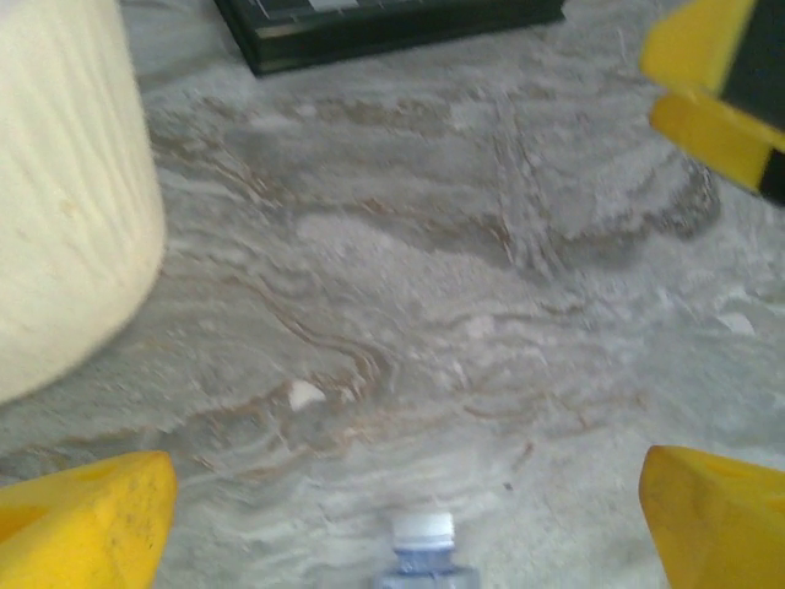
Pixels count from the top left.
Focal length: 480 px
in-hand camera vertical offset from the gripper's centerline to the blue-capped bottle - 0.15 m down.
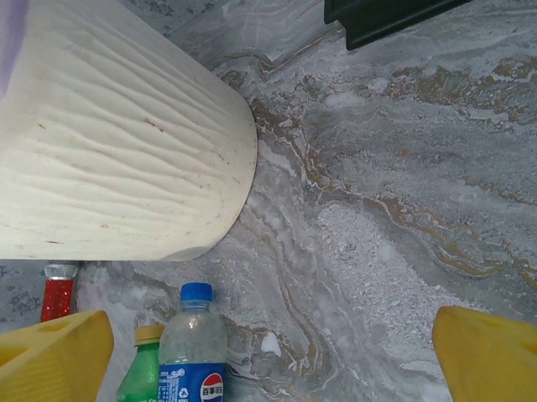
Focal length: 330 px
in-hand camera vertical offset from the gripper's centerline to the green bottle - 0.21 m down.
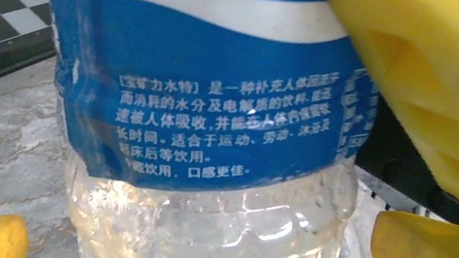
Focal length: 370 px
in-hand camera vertical offset from the gripper's centerline to the blue label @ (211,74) - 0.05 m up.
